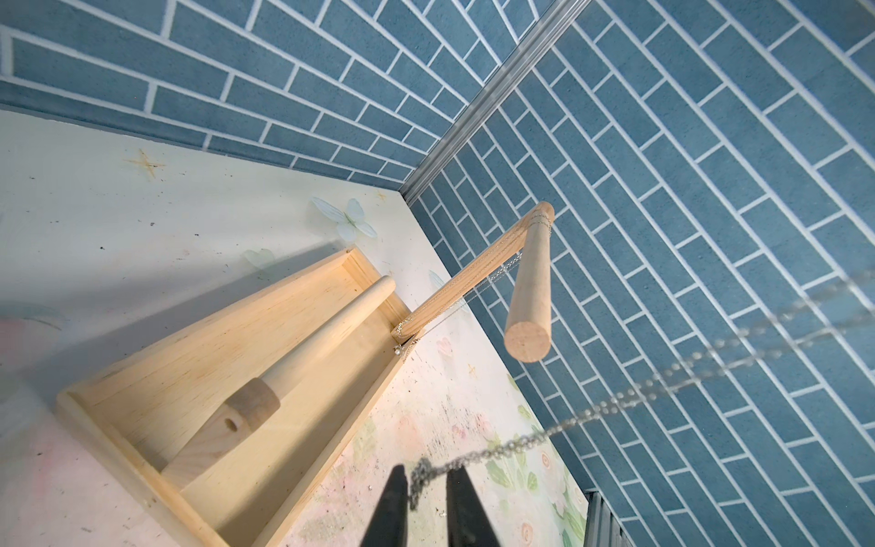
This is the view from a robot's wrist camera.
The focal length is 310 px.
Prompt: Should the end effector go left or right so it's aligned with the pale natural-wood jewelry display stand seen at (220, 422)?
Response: left

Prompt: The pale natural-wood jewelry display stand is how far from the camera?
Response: 128 mm

